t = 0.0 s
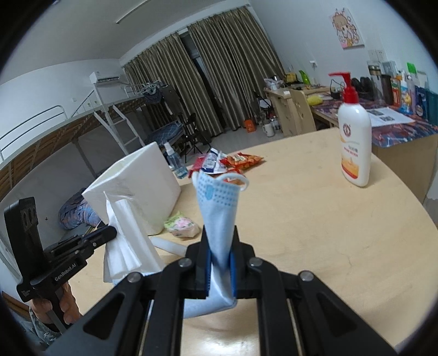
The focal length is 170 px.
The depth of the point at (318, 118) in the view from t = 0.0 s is 70.8 centimetres.
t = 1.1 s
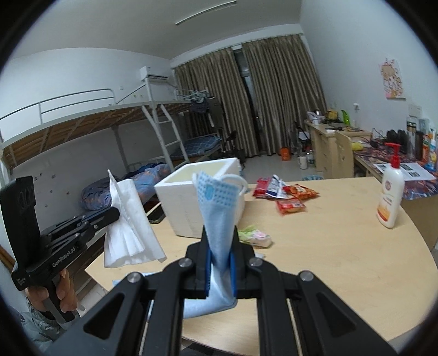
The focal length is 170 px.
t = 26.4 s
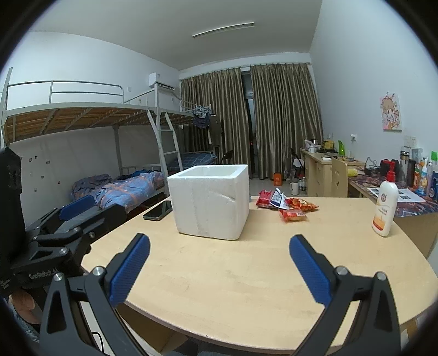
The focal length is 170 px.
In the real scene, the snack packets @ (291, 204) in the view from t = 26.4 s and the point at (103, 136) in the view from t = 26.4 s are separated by 265.5 centimetres, point to point.
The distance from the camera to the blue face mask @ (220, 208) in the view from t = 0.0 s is 8.7 centimetres.
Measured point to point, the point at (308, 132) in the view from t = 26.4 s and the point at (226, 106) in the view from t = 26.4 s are 193.7 centimetres apart.
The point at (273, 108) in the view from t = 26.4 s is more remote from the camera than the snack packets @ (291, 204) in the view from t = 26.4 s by 267.4 centimetres.
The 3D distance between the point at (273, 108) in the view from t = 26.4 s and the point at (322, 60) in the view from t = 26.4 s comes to 157.0 centimetres.
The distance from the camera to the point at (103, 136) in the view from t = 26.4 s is 203.8 centimetres.
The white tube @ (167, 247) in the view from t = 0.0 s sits 29.4 centimetres from the camera.
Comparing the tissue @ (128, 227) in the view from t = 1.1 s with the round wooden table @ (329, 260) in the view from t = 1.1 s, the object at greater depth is the round wooden table.
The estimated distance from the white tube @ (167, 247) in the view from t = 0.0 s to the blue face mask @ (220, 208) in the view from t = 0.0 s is 25.1 centimetres.
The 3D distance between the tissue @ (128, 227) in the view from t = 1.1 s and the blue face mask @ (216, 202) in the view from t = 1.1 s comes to 14.3 centimetres.
